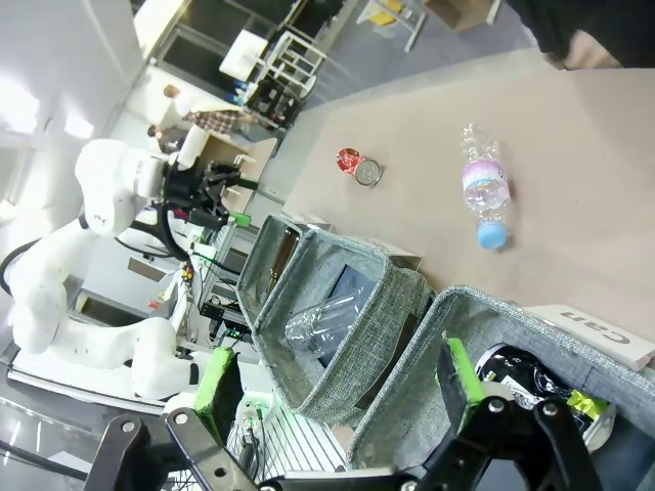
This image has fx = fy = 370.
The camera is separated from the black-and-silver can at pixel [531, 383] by 255 mm.
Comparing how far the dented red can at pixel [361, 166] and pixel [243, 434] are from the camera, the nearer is the dented red can at pixel [361, 166].
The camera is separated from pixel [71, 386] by 3062 mm.
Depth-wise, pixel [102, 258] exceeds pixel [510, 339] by 4321 mm.
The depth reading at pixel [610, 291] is 262 mm.
